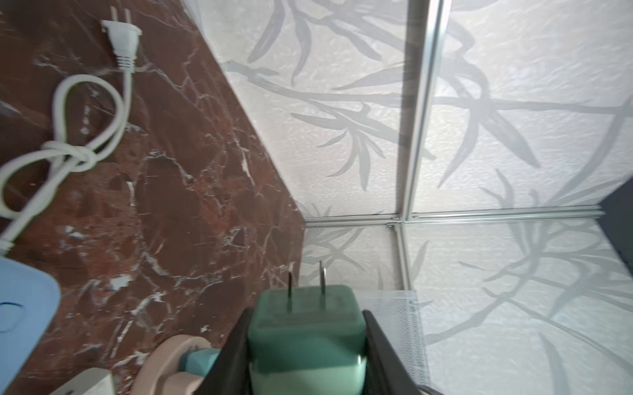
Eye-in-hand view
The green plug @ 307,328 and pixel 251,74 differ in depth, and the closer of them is the green plug @ 307,328.
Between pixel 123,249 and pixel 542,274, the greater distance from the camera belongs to pixel 542,274.
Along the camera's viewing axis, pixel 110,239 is 234mm out.
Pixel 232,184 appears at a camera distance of 442mm.
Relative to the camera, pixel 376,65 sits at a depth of 441mm.
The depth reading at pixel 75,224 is 207mm.
